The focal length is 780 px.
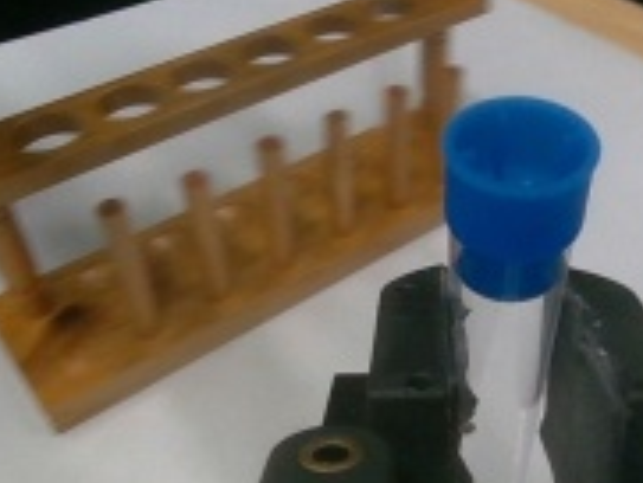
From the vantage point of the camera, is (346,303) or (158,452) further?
(346,303)

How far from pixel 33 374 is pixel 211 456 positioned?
2.81 inches

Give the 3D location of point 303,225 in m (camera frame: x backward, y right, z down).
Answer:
(-0.342, -0.007, -0.007)

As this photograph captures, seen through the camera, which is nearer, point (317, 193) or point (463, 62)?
point (317, 193)

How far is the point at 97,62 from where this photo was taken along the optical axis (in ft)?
1.631

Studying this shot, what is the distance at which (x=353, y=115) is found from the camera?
43.7 centimetres

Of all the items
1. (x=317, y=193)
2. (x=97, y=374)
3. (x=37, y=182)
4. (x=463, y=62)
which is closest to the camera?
(x=37, y=182)

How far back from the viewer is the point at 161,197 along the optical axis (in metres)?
0.389

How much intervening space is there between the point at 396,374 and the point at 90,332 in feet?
0.807

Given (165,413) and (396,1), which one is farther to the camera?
(396,1)

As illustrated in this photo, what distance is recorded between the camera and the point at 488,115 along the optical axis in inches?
2.61

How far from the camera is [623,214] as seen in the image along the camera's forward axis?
0.356m

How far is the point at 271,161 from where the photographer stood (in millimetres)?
287

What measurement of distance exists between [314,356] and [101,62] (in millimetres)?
277

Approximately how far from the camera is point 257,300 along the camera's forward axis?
1.022 ft

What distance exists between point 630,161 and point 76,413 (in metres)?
0.287

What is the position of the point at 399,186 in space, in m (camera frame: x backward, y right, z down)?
(-0.340, 0.035, -0.024)

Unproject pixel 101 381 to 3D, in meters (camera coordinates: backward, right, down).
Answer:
(-0.285, -0.077, 0.051)

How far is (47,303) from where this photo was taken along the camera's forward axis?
1.022 feet

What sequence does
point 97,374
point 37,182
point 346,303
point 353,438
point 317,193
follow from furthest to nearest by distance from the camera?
1. point 317,193
2. point 346,303
3. point 97,374
4. point 37,182
5. point 353,438

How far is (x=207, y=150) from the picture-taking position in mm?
417

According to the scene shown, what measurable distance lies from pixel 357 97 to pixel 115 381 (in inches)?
9.02

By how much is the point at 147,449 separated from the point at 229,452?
0.095ft
